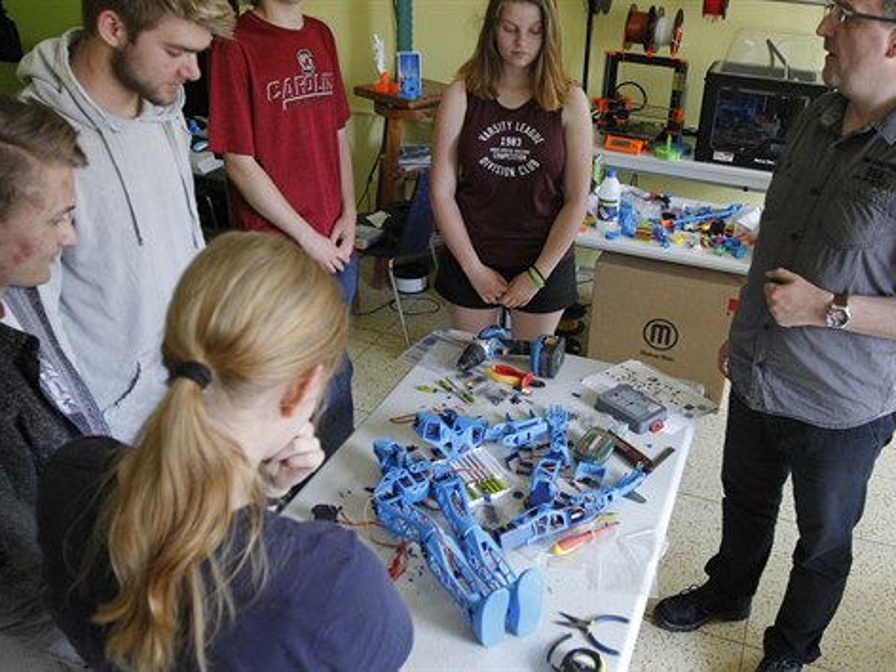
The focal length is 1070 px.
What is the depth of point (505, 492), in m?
2.253
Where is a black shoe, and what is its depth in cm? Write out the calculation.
Position in the image: (695, 610)
Edges: (652, 614), (748, 606)
Size in the image = √((748 - 652)² + (614 - 606)²) = 96 px
True size ≈ 26.7 cm
Depth = focal length · true size / size in the image = 1070 · 26.7 / 96 = 297.6 cm
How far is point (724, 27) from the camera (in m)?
4.525
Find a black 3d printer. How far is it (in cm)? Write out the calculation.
Position in the image: (756, 99)
Edges: (716, 162), (794, 37)
Size in the image = √((794 - 716)² + (162 - 37)²) = 147 px
True size ≈ 54.6 cm
Depth = focal length · true size / size in the image = 1070 · 54.6 / 147 = 397.4 cm
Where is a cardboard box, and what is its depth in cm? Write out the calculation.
Position in the image: (663, 317)
Edges: (593, 291), (724, 340)
Size in the image = √((724 - 593)² + (340 - 291)²) = 140 px
True size ≈ 52.0 cm
Depth = focal length · true size / size in the image = 1070 · 52.0 / 140 = 397.4 cm
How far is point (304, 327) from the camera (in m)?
1.556
